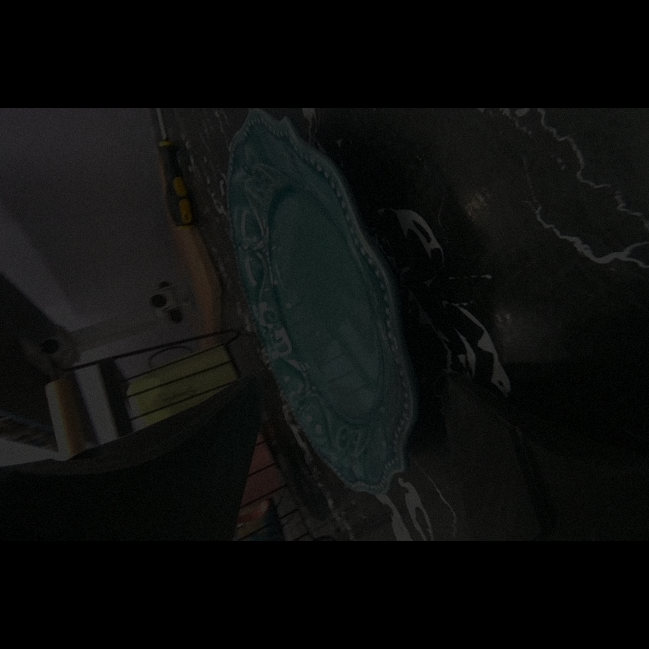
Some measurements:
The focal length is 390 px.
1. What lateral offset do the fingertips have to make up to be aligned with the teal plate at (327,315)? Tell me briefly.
Around 0.6 in left.
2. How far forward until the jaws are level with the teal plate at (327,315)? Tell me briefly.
2.7 in along the approach axis.
